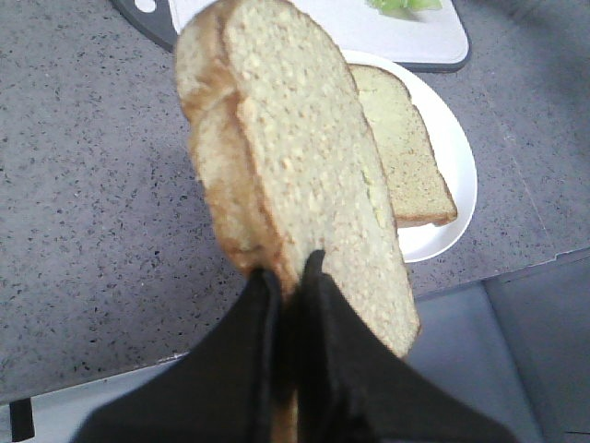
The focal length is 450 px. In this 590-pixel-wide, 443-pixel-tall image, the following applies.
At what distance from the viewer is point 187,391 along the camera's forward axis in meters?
0.06

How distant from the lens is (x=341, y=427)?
0.216ft

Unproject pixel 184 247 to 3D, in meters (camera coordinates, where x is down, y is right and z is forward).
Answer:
(0.030, -0.071, 0.288)

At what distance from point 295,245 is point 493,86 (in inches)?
16.68

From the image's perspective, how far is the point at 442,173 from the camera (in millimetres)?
385

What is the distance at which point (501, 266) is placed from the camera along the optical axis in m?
0.38

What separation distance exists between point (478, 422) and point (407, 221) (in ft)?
0.93

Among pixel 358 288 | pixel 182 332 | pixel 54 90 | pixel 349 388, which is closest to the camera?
pixel 349 388

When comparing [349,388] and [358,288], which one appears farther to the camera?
[358,288]

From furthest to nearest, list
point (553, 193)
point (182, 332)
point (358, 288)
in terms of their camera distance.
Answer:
1. point (553, 193)
2. point (182, 332)
3. point (358, 288)

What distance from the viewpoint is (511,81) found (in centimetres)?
48.2

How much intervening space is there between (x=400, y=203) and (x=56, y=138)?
9.29 inches

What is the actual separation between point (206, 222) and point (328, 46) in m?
0.17

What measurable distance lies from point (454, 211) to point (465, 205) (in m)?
0.02

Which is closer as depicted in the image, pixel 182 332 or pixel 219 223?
pixel 219 223

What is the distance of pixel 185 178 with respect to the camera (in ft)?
1.00

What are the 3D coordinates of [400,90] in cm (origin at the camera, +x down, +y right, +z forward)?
(-9.2, 8.8, 38.1)

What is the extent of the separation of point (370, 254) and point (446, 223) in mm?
215

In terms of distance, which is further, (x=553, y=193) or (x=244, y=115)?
(x=553, y=193)

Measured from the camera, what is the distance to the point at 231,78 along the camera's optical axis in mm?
112

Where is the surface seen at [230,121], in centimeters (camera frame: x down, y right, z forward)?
(-2.0, -1.6, 11.1)

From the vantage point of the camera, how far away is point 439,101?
1.306 feet

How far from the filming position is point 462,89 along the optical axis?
17.63 inches
